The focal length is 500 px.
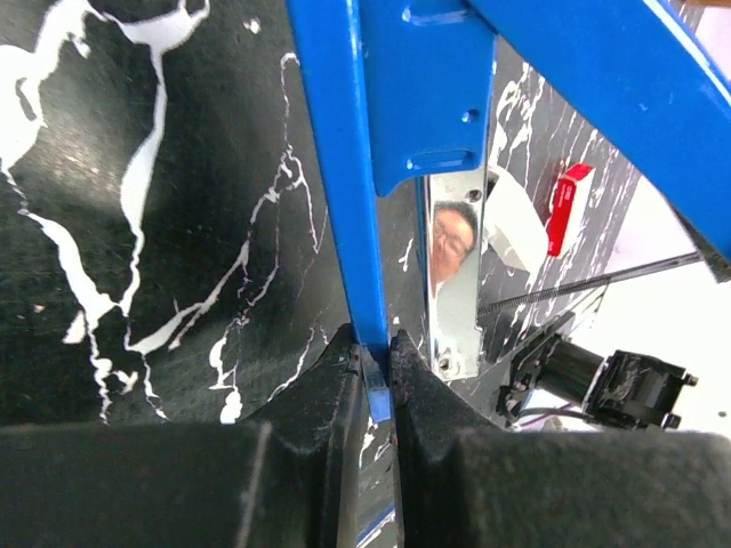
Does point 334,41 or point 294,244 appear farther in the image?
point 294,244

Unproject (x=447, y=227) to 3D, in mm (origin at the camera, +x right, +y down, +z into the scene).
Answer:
(20, -11, 119)

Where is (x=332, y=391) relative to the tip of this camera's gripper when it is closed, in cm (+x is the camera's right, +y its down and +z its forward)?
(-0.9, 0.3, -5.6)

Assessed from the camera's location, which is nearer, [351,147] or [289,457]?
[289,457]

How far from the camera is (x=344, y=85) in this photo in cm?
7.5

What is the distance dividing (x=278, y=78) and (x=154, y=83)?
0.116 ft

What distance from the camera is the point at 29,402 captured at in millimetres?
112

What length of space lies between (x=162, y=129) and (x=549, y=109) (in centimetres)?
25.7

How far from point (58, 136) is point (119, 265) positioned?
0.032 meters

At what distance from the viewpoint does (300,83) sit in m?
0.139

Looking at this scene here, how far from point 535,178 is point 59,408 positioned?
29.5 centimetres

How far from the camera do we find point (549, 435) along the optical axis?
3.3cm

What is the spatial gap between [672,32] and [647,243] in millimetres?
738

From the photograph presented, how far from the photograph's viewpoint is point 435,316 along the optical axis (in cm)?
14.1

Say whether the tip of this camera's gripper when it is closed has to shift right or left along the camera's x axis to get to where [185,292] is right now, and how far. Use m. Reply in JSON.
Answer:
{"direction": "left", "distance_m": 0.052}

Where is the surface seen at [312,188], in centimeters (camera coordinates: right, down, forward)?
(-1.7, -2.7, 15.9)

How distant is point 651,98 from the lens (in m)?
0.087

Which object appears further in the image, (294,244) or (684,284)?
(684,284)

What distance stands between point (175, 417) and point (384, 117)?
111mm

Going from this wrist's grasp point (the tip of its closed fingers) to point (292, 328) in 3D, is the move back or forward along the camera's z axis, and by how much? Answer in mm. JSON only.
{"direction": "forward", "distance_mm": 29}

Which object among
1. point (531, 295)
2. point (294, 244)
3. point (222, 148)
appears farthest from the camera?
point (531, 295)

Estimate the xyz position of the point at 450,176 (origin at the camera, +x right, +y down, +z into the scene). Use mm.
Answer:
(19, -21, 108)

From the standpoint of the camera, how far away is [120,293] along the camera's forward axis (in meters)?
0.120

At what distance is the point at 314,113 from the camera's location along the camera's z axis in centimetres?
7.9

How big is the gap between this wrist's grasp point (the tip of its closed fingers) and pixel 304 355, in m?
0.051

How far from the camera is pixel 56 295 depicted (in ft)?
0.355

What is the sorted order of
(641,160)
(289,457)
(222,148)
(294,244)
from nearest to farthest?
(289,457) < (641,160) < (222,148) < (294,244)
